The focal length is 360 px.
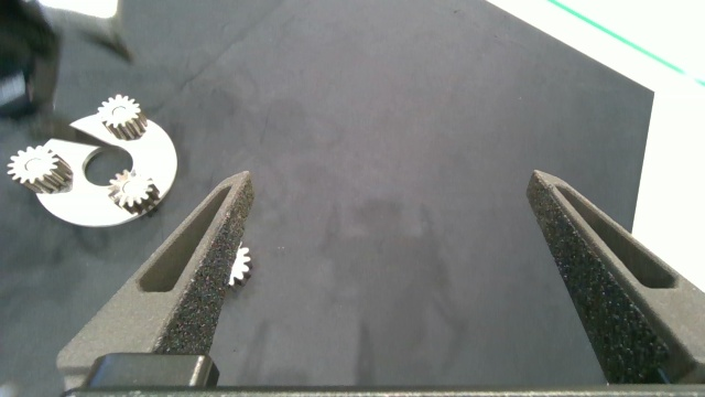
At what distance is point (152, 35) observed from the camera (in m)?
0.481

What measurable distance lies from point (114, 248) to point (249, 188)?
33.2 centimetres

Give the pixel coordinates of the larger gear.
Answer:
(239, 265)

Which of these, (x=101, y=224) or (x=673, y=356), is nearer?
(x=673, y=356)

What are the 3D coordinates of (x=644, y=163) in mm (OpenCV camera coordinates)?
(446, -55, 550)

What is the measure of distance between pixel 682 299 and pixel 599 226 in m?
0.028

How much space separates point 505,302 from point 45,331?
0.475 m

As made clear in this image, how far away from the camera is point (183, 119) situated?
0.441 metres

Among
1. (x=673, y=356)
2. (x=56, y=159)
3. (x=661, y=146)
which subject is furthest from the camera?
(x=661, y=146)

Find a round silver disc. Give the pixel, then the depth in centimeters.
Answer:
[162,154], 40.9 centimeters

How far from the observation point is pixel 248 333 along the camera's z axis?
0.361 metres

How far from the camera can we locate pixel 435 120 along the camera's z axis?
1.671 feet

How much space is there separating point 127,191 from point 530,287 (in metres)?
0.468

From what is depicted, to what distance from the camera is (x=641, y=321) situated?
72 millimetres

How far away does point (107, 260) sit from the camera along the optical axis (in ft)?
1.194

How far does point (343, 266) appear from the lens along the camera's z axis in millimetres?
405

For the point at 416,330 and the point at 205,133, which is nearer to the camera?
the point at 416,330

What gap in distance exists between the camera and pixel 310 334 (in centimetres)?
37.1

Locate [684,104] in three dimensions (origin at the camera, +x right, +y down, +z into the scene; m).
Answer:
(0.574, -0.167, 0.624)
